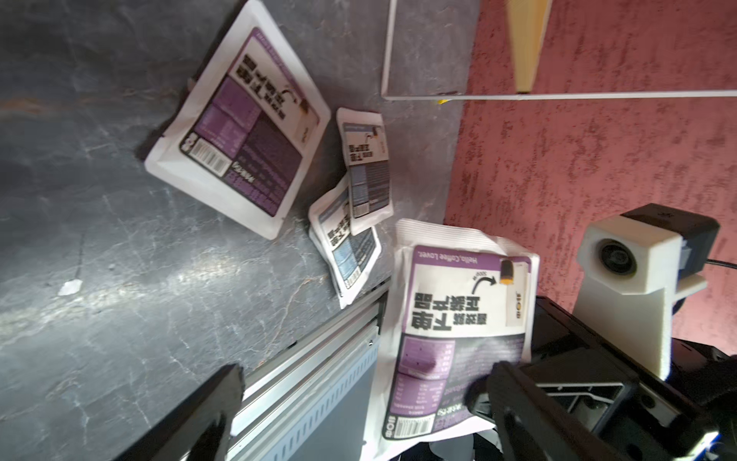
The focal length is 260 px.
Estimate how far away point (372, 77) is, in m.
0.301
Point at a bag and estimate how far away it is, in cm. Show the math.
Pixel: (459, 312)
Edge pixels: (439, 439), (472, 229)
Span in the image = sqrt((472 - 439)^2 + (439 - 229)^2) = 213 px
Actual span: about 10.7 cm
Distance from the camera = focal length * actual span / span in the image = 260 * 10.7 / 213 = 13.1 cm
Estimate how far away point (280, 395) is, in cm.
27.1
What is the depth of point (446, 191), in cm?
68.4
